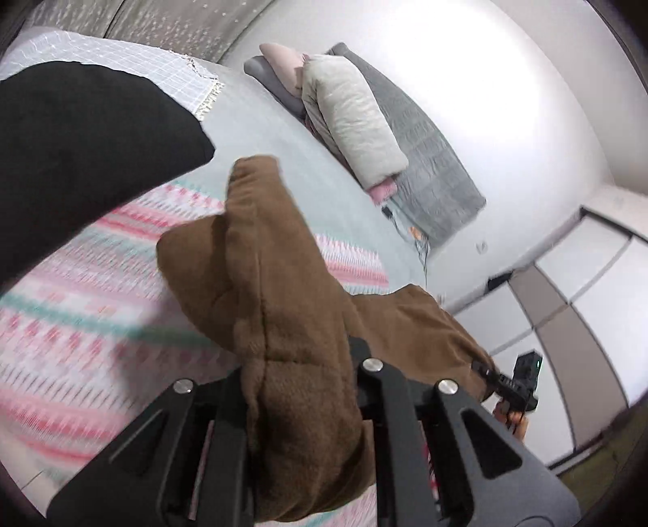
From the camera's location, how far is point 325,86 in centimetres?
117.1

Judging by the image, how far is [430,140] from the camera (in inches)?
63.33

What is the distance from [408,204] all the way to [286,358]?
1849 millimetres

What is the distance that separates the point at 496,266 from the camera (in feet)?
5.737

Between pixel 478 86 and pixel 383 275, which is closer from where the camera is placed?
pixel 383 275

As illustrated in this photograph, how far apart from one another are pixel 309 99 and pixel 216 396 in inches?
60.15

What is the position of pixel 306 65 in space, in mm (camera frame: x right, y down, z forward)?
(-63, -1115, 1145)

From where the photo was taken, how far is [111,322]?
0.187 m

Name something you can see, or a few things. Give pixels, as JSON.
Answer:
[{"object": "black garment", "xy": [81, 142]}, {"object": "large brown knitted garment", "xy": [276, 284]}, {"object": "wardrobe", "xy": [587, 304]}, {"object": "patterned blanket", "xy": [81, 324]}]

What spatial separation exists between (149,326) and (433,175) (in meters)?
1.911

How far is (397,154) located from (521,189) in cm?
118.5

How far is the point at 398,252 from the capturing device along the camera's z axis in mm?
1152

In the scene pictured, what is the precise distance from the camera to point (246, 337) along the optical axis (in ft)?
0.229

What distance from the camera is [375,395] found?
6.6 centimetres

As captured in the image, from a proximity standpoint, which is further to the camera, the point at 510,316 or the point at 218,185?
the point at 510,316

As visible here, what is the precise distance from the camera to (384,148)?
1373 mm

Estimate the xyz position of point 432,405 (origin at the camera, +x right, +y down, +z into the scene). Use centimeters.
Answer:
(3.5, 4.6, 6.0)
